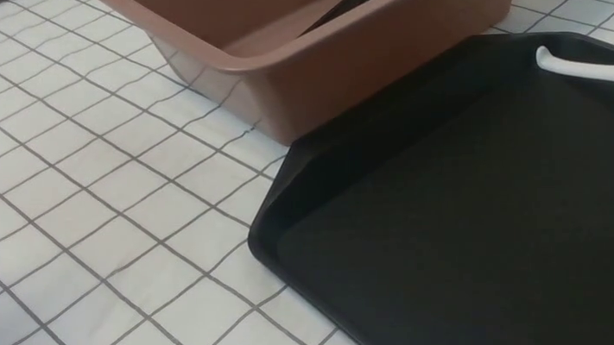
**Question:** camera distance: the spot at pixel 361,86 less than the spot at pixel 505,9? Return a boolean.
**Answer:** true

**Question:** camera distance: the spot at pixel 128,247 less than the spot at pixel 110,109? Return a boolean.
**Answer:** true

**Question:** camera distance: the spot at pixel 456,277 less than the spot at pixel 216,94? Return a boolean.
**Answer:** true

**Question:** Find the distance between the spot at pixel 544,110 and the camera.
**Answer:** 533 mm

